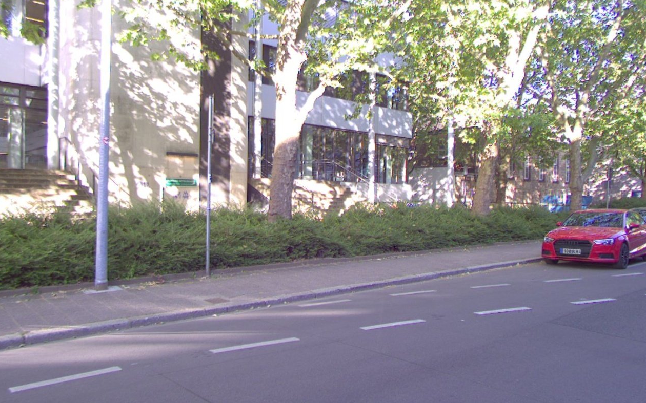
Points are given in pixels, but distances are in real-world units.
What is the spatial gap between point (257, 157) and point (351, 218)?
8.35 metres

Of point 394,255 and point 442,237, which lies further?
point 442,237

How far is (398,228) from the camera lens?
1384 centimetres

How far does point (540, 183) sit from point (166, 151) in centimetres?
4753

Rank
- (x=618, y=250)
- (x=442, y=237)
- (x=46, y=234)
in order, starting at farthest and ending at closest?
(x=442, y=237) > (x=618, y=250) > (x=46, y=234)

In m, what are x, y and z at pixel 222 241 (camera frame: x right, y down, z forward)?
(-1.99, 0.76, 9.93)

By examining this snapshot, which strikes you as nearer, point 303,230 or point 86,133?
point 303,230

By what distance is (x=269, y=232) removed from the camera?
10689 mm

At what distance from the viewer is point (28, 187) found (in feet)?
45.9

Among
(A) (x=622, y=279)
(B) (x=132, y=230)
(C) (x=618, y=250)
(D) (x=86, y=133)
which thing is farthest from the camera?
(D) (x=86, y=133)

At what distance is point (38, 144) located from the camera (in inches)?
809

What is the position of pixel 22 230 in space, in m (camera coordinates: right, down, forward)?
(-4.91, 0.45, 7.92)

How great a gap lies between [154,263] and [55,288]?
5.70 ft

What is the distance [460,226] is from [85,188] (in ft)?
39.1

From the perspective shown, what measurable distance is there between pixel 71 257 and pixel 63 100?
10.6m

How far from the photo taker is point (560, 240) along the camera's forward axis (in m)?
13.1

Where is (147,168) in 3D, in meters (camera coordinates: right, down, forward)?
(-5.95, -1.08, 16.79)

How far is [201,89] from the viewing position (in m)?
18.3

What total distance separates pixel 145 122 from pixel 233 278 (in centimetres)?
963

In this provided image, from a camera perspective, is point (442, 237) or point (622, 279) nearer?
point (622, 279)

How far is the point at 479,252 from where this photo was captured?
47.7 ft

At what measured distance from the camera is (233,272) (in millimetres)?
9561

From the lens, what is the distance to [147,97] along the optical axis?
1674 cm
